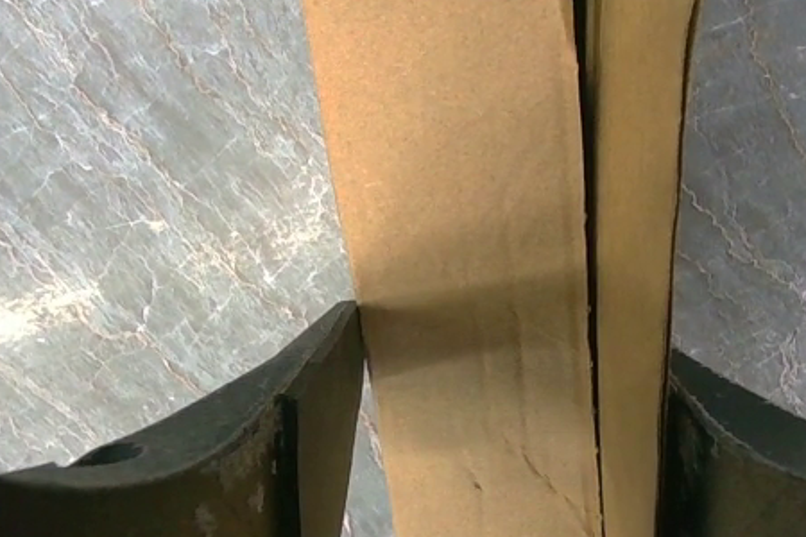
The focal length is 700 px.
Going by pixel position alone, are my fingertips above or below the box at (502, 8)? Below
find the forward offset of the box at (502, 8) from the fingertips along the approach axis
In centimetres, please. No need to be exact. 2cm
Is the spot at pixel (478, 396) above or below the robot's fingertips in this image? Below
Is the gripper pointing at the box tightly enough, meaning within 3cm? No
